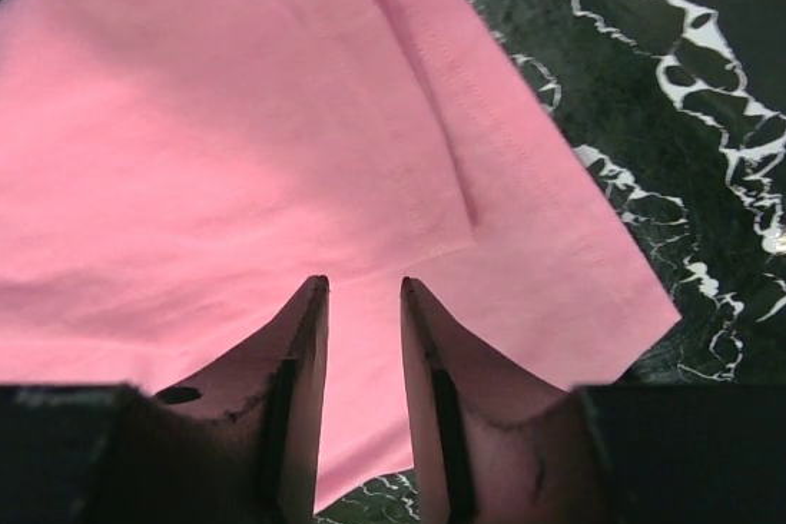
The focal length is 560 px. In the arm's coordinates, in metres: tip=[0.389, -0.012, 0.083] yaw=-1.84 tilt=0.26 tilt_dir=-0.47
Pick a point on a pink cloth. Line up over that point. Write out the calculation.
Pink cloth: at (241, 93)
Where the gripper would land: (354, 160)
Error right in the picture ≈ -0.038 m
Error up in the picture ≈ 0.028 m
Picture right, in the arm's axes = (cos(yaw), sin(yaw)) = (cos(-1.84), sin(-1.84)) = (-0.266, -0.964)
Picture up, in the arm's axes = (-sin(yaw), cos(yaw)) = (0.964, -0.266)
Move = error right · picture right + error up · picture up = -0.038 · (-0.266, -0.964) + 0.028 · (0.964, -0.266) = (0.037, 0.029) m
Target = tip + move = (0.389, -0.012) + (0.037, 0.029) = (0.426, 0.017) m
Length of the move = √(0.037² + 0.029²) = 0.047 m
Lined up already (within 0.02 m)? 0.047 ≥ 0.02, so no
